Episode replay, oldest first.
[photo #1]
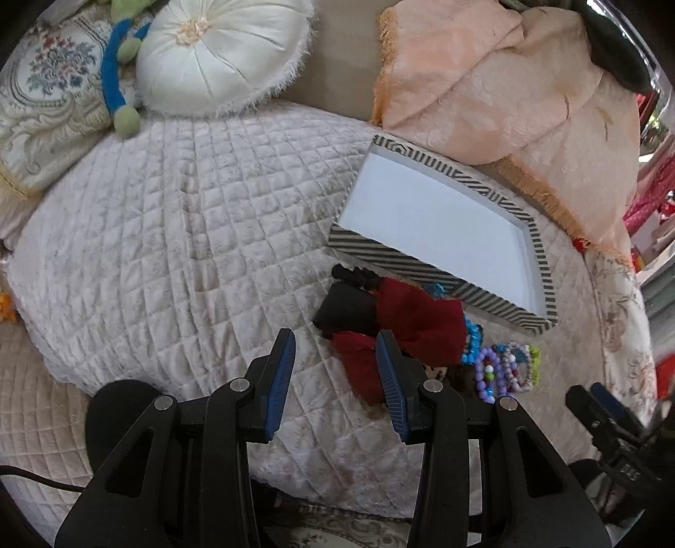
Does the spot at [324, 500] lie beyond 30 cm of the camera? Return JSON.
{"answer": false}
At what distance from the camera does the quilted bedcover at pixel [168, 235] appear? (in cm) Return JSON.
{"answer_cm": 24.1}
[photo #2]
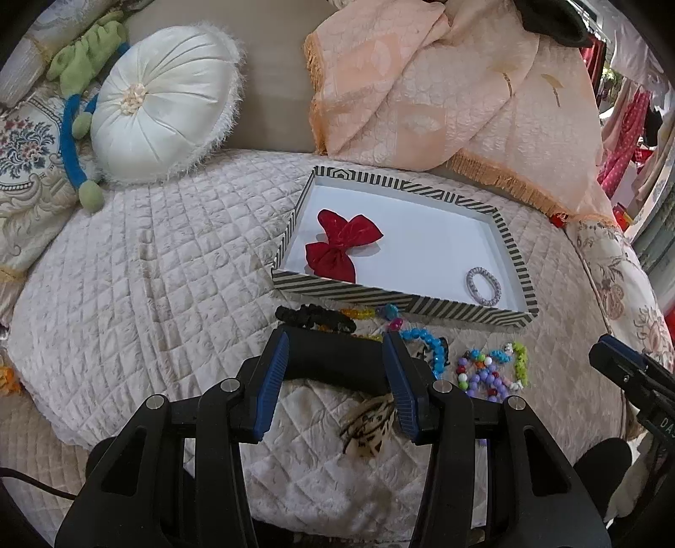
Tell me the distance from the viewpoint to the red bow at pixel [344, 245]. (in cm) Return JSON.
{"answer_cm": 30.6}
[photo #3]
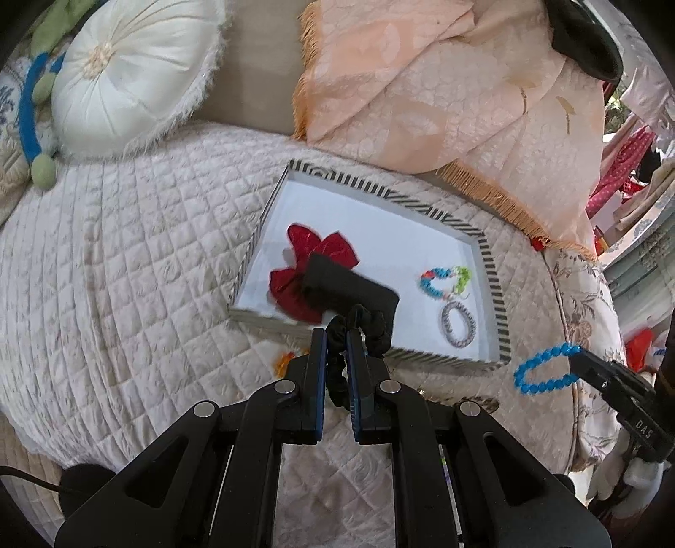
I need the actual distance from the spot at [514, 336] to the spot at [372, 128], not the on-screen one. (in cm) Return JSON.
{"answer_cm": 42.1}
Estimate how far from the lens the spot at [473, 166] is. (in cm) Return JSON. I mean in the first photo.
{"answer_cm": 47.3}
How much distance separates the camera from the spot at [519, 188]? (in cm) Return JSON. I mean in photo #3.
{"answer_cm": 42.9}
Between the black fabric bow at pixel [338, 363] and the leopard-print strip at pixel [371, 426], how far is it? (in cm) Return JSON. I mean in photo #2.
{"answer_cm": 6.5}
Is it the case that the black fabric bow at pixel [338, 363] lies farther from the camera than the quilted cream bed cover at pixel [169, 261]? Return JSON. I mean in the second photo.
{"answer": false}
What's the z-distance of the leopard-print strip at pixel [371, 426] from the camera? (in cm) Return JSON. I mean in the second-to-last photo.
{"answer_cm": 15.5}
